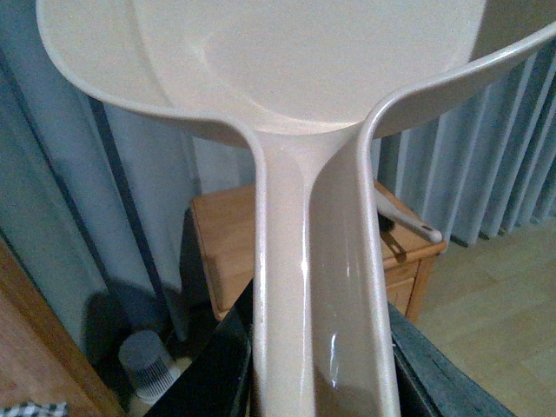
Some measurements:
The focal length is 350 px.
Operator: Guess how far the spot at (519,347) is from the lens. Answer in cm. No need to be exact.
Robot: 103 cm
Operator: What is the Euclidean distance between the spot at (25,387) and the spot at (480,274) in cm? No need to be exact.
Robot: 135 cm
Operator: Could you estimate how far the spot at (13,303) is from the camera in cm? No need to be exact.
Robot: 41 cm
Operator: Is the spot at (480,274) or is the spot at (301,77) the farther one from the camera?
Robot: the spot at (480,274)
